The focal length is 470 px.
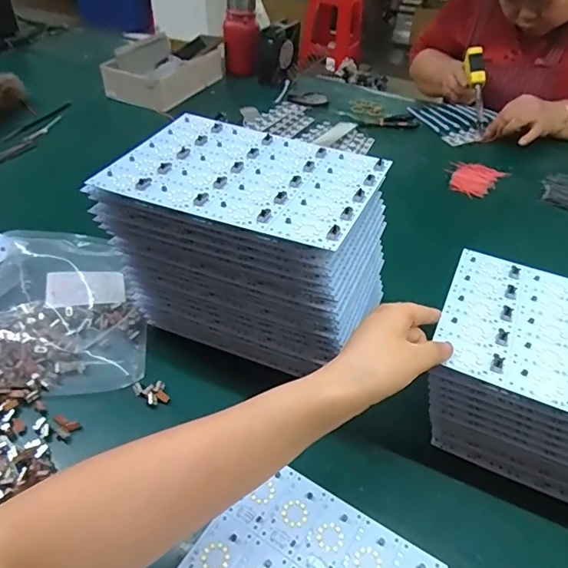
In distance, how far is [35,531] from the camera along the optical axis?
0.25 metres

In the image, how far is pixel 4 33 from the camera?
4.085 feet

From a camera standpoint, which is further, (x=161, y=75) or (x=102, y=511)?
(x=161, y=75)

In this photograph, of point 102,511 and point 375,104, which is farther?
point 375,104

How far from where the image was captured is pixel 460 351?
37.9 cm

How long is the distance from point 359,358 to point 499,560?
0.21 meters

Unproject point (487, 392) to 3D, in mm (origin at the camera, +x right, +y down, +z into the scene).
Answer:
(159, 85, 369)

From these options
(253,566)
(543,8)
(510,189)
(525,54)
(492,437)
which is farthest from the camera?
(525,54)

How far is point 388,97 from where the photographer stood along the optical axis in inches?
40.67

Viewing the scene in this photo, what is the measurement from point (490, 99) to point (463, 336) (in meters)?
0.85

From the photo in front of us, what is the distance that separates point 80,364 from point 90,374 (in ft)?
0.06

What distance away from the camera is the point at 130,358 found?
50.8cm

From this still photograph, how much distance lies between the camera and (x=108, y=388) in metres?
0.48

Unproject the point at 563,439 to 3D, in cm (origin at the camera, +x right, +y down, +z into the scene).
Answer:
(21.6, 12.0, 36.3)

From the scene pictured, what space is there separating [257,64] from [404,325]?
35.63 inches

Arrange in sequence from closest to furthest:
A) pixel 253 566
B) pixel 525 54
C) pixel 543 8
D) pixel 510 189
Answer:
pixel 253 566 → pixel 510 189 → pixel 543 8 → pixel 525 54

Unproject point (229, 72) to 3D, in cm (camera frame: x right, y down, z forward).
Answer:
(-12.9, -50.3, 111.7)

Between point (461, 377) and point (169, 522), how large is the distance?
0.24 m

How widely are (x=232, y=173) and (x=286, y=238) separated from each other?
108 millimetres

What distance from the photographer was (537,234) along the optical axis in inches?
28.36

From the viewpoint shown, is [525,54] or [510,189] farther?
[525,54]

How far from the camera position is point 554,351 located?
1.260 feet

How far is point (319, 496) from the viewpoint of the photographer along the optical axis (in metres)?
0.39
